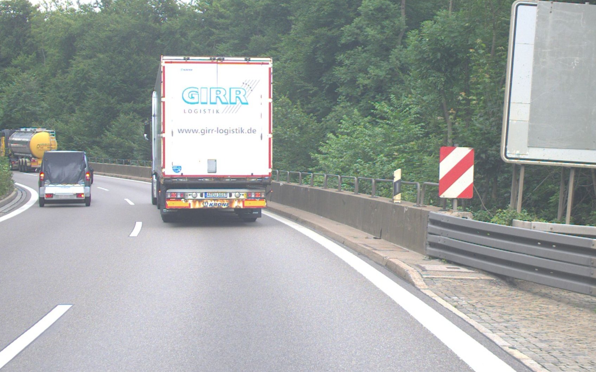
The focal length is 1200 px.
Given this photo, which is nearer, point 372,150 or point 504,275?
point 504,275

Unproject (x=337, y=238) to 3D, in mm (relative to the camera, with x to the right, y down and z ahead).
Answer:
(798, 1051, 24098)

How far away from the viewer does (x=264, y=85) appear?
88.3 feet

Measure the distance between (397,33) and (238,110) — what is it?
34.6 metres

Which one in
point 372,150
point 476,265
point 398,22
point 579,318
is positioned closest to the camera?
point 579,318

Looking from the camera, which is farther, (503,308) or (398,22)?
(398,22)

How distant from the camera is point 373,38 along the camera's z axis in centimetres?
6186

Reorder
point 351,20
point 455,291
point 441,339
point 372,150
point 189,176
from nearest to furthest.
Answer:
point 441,339 → point 455,291 → point 189,176 → point 372,150 → point 351,20

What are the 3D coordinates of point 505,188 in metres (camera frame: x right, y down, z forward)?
(5.69, 0.08, 32.86)

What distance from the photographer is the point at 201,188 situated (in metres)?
27.2

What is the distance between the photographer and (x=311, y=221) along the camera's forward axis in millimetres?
29848

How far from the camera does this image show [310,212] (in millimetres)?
33547

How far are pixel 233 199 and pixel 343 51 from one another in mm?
44508

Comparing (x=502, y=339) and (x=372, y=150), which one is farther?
(x=372, y=150)

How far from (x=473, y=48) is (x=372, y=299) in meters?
21.7

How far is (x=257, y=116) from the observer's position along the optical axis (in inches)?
1061

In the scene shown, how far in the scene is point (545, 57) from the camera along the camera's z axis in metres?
18.7

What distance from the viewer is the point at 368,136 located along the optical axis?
5378 cm

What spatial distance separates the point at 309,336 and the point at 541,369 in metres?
2.39

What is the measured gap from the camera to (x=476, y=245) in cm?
1615

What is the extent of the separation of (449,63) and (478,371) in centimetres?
2629

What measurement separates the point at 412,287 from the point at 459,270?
1.34m

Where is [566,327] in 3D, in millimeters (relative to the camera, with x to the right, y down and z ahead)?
(2684, 1408, 12014)
